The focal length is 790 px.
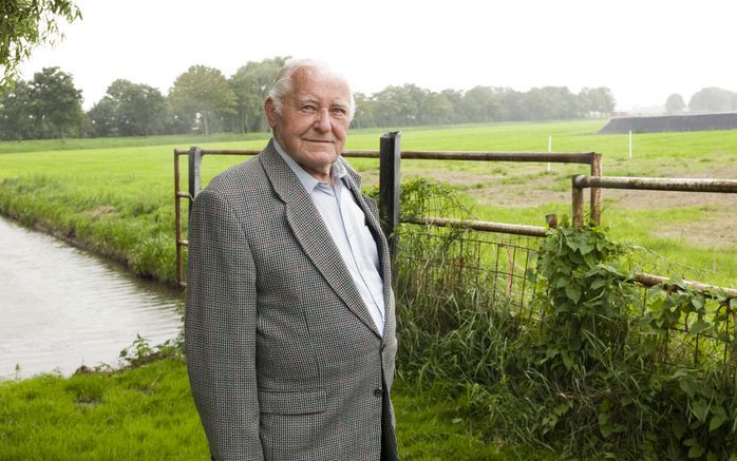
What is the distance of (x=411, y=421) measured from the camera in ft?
14.9

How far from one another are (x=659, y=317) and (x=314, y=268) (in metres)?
2.17

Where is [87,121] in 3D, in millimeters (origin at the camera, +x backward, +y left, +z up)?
(-54812, 19518, 7543)

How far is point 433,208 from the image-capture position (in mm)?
5629

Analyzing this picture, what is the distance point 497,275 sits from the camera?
4730 mm

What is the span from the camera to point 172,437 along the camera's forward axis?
449 centimetres

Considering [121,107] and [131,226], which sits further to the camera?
[121,107]

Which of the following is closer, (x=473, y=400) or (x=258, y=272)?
(x=258, y=272)

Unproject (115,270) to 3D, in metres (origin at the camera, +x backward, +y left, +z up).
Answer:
(-13.73, 4.40, -0.70)

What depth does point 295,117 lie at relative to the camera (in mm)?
2002

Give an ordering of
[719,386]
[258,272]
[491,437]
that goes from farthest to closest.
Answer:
[491,437], [719,386], [258,272]

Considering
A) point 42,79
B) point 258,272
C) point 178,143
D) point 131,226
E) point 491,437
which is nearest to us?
point 258,272

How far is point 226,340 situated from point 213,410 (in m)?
0.17

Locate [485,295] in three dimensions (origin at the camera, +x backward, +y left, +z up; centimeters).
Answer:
(-477, -70, -40)

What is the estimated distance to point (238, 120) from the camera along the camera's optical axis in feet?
139

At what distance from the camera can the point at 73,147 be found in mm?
51688

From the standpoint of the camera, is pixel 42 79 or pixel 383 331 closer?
pixel 383 331

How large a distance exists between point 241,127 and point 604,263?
127 feet

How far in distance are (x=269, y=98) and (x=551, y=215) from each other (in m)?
2.44

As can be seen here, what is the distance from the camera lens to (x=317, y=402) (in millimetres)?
1920

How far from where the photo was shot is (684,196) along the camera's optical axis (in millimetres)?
16141

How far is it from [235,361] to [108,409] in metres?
3.57

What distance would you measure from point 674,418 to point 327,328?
7.48 ft
